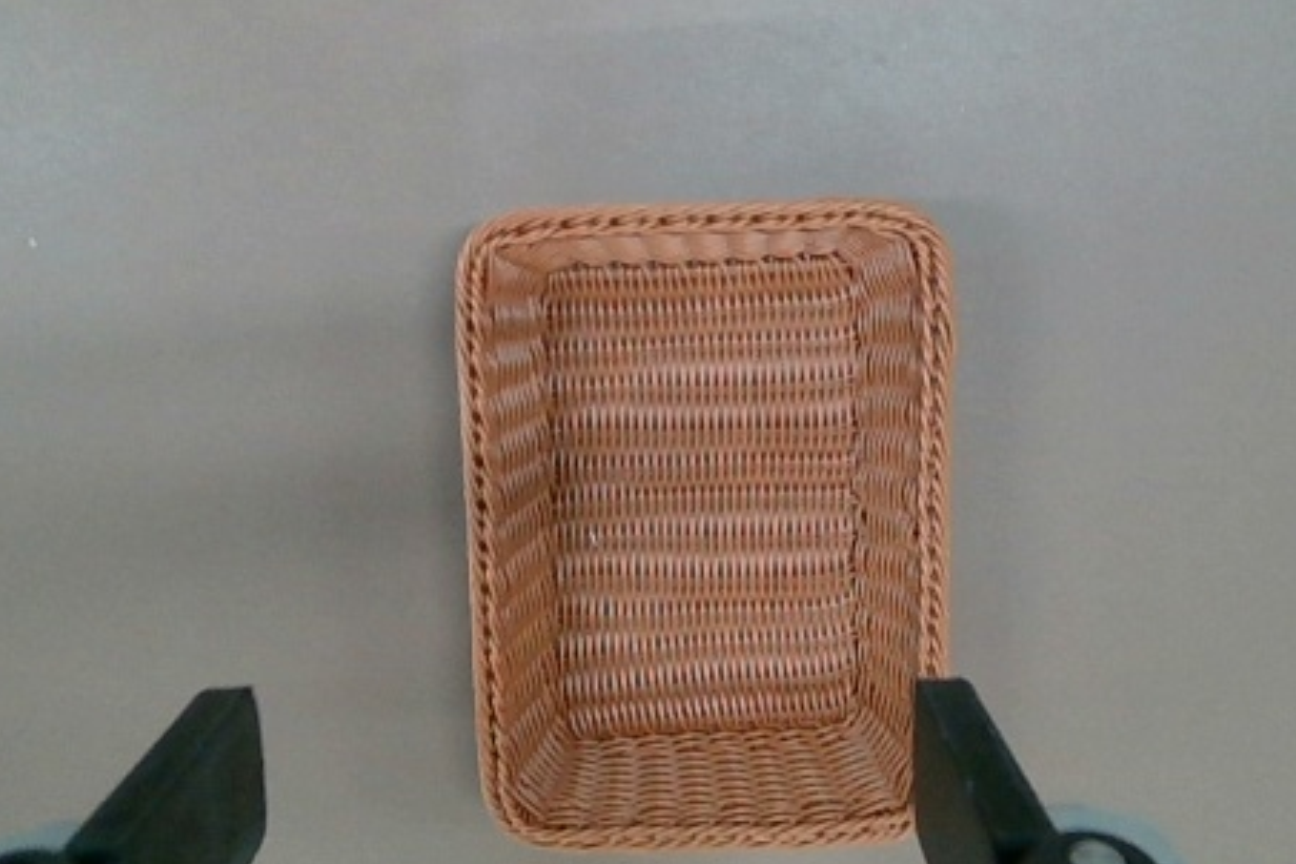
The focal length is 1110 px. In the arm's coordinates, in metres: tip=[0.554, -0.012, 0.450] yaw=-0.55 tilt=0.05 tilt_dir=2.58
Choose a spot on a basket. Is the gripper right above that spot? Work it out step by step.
Basket: pixel (702, 393)
Where the gripper would land: (675, 316)
Error right in the image ≈ 0.014 m
Error up in the image ≈ -0.042 m
Image right, in the arm's axes = (cos(yaw), sin(yaw)) = (cos(-0.55), sin(-0.55)) = (0.853, -0.523)
Image up, in the arm's axes = (-sin(yaw), cos(yaw)) = (0.523, 0.853)
Move = error right × image right + error up × image up = 0.014 × (0.853, -0.523) + (-0.042) × (0.523, 0.853) = (-0.010, -0.043) m
Target = tip + move = (0.554, -0.012) + (-0.010, -0.043) = (0.544, -0.055) m
Length of the move = √((-0.010)² + (-0.043)²) = 0.044 m
Lined up (within 0.02 m)? 0.044 ≥ 0.02, so no
